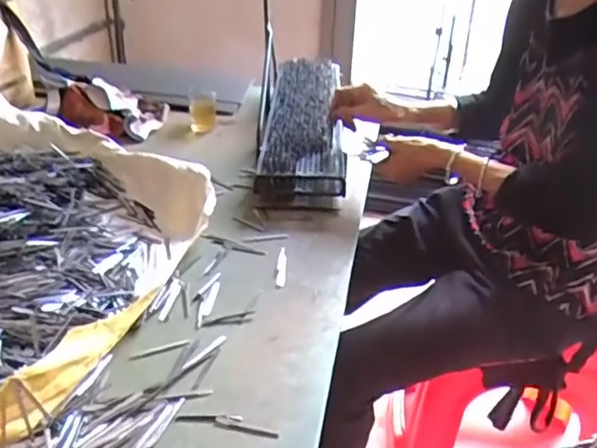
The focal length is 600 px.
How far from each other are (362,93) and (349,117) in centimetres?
5.8

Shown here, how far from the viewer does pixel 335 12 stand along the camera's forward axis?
8.469ft

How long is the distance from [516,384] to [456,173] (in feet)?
1.178

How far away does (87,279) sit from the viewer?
2.641ft

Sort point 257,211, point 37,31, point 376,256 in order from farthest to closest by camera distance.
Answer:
point 37,31 → point 376,256 → point 257,211

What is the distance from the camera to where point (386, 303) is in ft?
3.664

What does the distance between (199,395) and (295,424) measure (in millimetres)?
109

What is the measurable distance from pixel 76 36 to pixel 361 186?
5.208ft

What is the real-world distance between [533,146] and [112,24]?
1643 millimetres

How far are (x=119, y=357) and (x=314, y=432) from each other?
0.796ft

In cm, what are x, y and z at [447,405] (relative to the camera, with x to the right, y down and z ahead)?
(26.0, 31.8, 104.3)

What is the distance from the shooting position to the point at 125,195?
1.042m

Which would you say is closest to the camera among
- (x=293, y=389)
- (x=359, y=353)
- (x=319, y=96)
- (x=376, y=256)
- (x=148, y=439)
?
(x=148, y=439)

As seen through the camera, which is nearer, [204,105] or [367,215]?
[204,105]

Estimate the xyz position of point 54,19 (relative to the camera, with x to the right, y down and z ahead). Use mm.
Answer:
(-815, -683, 1991)

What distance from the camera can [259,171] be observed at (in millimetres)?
991

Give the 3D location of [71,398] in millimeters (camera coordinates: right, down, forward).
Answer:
(-239, 184, 628)

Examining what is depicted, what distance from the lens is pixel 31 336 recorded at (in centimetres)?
67.0

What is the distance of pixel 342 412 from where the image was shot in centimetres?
83.4

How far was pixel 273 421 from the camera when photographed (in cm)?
62.0

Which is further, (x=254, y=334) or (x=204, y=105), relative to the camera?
(x=204, y=105)

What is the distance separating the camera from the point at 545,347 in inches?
35.12

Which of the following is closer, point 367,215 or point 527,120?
point 527,120
